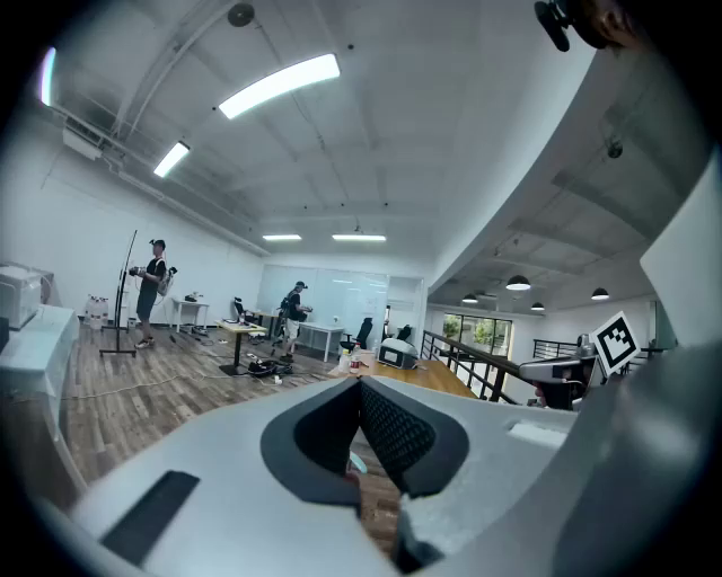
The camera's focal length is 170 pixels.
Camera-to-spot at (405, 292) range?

It's roughly 5.00 metres from the lens.

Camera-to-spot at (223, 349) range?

It's roughly 2.85 metres from the lens.

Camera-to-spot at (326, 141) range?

It's roughly 2.28 metres from the lens.

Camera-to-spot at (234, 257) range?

It's roughly 4.62 metres from the lens.

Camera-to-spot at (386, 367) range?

It's roughly 1.44 metres from the lens.

